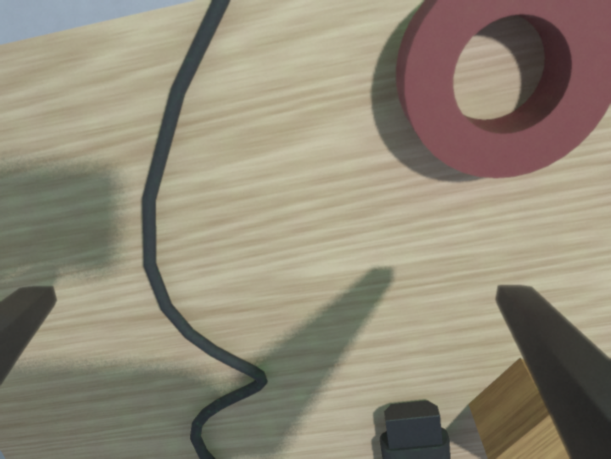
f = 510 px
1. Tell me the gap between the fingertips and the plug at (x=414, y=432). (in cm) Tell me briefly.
roughly 11.9 cm
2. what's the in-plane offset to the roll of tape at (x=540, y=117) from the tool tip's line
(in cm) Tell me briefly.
I'd say 7.5 cm right and 3.3 cm up.
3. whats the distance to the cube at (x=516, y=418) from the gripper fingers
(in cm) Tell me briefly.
Approximately 12.0 cm.
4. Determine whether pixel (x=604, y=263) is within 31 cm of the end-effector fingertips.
Yes
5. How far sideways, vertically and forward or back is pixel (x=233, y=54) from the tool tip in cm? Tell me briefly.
Move the gripper 1.6 cm left, 4.8 cm up and 6.1 cm forward.
